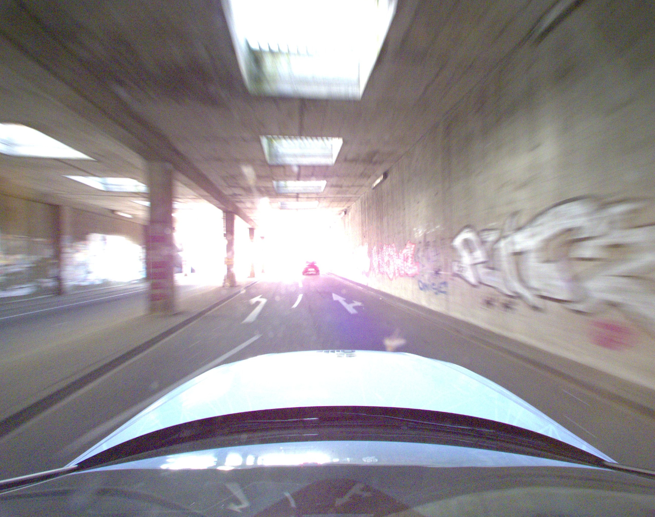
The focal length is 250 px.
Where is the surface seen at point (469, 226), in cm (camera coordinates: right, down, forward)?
(300, -67, 535)

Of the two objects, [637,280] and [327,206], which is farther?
[327,206]

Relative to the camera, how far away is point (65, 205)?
12496mm

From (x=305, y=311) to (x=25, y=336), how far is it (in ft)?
21.0

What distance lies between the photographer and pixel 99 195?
1168cm

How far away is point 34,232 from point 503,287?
1820 centimetres

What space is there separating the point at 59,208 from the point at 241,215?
28.3 feet

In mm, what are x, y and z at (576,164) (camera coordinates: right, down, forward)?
(3290, -1233, 3303)

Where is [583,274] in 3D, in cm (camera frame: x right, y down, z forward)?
(334, 22, 325)

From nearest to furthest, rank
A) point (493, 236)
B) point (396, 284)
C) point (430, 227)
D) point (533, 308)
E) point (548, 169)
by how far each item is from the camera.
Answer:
point (548, 169) < point (533, 308) < point (493, 236) < point (430, 227) < point (396, 284)

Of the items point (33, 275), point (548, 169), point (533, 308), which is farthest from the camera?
point (33, 275)

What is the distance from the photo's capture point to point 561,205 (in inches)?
137

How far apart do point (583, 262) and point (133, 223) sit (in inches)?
909

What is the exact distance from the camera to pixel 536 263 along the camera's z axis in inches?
153

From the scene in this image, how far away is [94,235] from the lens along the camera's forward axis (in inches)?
571

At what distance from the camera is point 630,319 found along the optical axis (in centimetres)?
282

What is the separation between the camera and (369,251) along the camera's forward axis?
1256cm

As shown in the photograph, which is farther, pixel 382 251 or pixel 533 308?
pixel 382 251

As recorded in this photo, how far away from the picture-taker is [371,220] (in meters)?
12.0

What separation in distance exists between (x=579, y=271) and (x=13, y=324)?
13.0 m

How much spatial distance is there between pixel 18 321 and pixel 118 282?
34.6 ft

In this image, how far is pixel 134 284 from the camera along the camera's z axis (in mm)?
17997
